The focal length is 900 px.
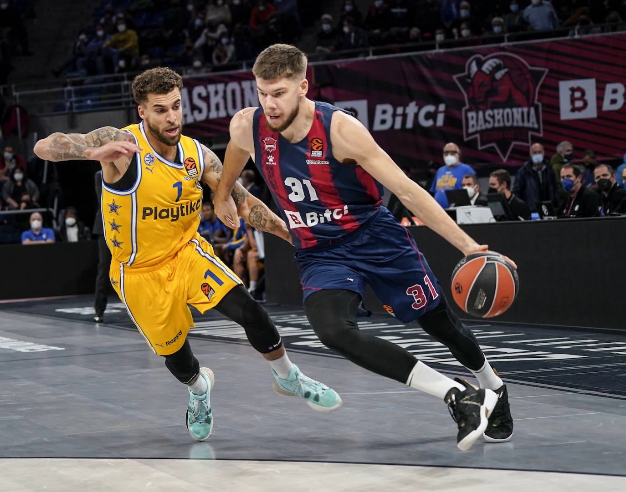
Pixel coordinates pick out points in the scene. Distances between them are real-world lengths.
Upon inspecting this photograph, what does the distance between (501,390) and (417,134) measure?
10677 mm

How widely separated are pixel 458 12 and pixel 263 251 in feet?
21.4

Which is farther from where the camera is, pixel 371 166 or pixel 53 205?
pixel 53 205

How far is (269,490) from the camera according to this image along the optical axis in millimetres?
3693

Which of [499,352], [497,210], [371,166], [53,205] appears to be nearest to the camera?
[371,166]

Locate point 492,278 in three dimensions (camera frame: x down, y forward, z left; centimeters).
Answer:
(15, 404, -81)

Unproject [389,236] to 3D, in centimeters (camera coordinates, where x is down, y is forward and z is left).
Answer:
(-5, 431, -37)

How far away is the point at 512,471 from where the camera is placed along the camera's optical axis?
3842mm

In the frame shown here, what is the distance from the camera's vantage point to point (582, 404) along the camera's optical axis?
532cm

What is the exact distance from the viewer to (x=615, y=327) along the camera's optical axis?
8.72 metres

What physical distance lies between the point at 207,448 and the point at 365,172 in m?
1.61

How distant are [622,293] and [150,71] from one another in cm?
562

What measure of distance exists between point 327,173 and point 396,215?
7.98 metres

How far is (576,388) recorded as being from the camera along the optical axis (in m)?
5.86

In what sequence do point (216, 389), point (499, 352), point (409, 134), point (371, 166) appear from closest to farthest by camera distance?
point (371, 166), point (216, 389), point (499, 352), point (409, 134)

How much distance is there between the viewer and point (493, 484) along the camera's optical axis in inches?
144

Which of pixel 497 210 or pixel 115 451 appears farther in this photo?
pixel 497 210

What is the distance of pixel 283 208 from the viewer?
4.41 metres

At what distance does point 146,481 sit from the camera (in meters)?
3.92

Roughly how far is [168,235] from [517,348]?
415cm

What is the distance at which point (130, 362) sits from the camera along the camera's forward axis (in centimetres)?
811

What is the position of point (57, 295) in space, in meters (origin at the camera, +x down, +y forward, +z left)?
(0.93, 16.80, 4.79)

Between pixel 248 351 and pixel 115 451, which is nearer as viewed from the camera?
pixel 115 451
